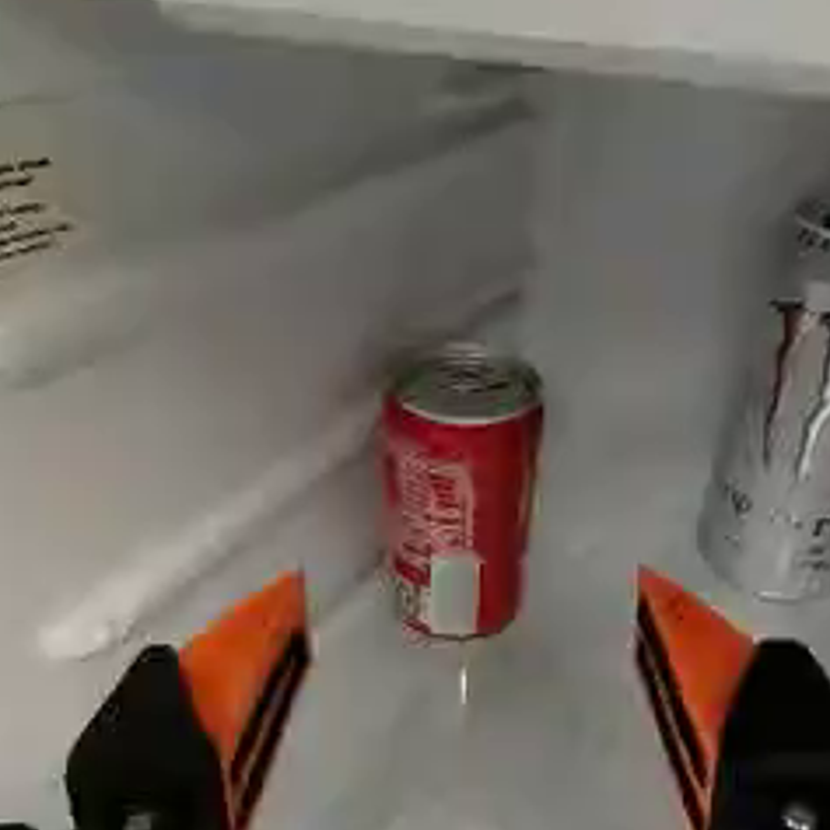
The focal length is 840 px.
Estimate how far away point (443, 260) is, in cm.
32.7
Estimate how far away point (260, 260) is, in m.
0.24
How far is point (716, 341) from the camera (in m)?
0.38
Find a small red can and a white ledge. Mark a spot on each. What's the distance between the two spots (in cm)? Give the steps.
Small red can: at (464, 495), depth ≈ 28.5 cm
White ledge: at (712, 36), depth ≈ 9.2 cm
Difference in the image plane ≈ 6.5 cm
Depth difference = 28.5 - 9.2 = 19.3 cm
Straight-line distance = √(difference in the image plane² + depth difference²) = √(6.5² + 19.3²) = 20.4 cm
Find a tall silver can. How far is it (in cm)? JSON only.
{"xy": [824, 407], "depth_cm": 29.5}
